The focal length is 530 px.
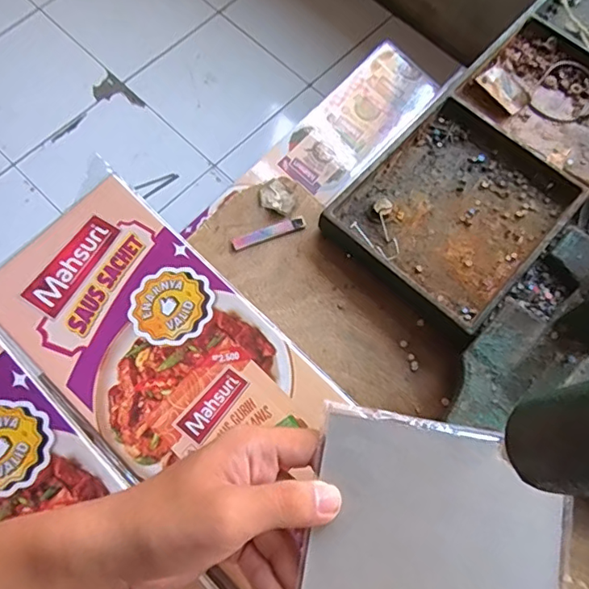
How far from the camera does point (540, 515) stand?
0.891 ft

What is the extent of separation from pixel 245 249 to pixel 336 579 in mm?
220

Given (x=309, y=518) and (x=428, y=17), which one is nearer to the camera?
(x=309, y=518)

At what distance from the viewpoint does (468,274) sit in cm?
37.2

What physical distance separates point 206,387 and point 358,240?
0.470 feet

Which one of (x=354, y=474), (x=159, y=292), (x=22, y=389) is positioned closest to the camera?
(x=354, y=474)

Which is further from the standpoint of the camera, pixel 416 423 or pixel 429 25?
pixel 429 25

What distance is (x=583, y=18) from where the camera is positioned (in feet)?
1.491

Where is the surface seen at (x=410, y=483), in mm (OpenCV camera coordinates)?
(60, 98, 276)

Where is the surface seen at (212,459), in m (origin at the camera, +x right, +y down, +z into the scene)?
(-0.041, 0.083, 0.268)

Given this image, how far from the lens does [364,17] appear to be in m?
1.441

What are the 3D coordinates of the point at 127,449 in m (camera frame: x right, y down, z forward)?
(-0.107, 0.100, 0.341)

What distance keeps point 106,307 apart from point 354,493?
0.682 ft

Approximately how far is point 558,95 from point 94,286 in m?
0.387

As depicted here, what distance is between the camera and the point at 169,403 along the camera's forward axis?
0.349 metres

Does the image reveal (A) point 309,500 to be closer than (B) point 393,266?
Yes

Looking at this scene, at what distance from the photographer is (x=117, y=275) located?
14.63 inches

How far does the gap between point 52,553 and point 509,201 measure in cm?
36.1

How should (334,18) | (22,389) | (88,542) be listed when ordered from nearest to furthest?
1. (88,542)
2. (22,389)
3. (334,18)

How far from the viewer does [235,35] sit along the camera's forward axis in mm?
1413

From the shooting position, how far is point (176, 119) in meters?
1.332

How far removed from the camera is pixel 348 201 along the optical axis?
38.3cm

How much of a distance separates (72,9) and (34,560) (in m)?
1.562
